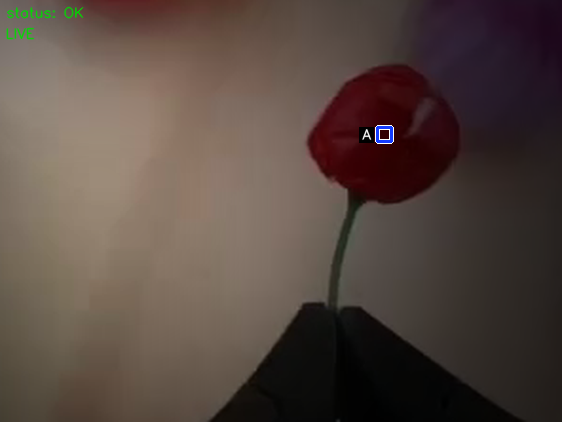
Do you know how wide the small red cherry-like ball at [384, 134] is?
2.3 cm
